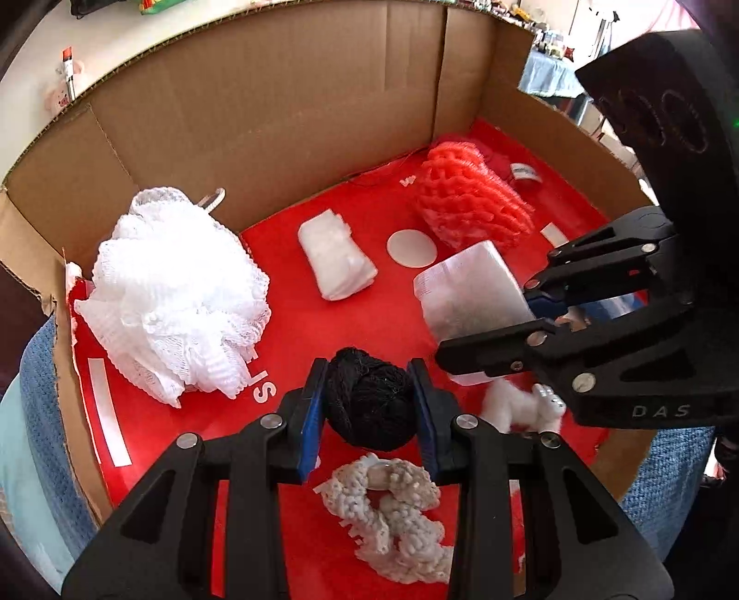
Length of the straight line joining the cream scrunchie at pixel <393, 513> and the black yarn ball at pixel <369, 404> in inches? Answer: ~2.2 in.
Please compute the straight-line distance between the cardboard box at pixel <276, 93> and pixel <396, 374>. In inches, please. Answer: ~5.9 in.
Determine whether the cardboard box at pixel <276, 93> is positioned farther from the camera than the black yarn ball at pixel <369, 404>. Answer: Yes.
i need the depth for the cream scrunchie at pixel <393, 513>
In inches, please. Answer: ~3.7 in.
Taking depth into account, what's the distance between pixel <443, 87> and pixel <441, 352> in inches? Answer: ~7.7 in.
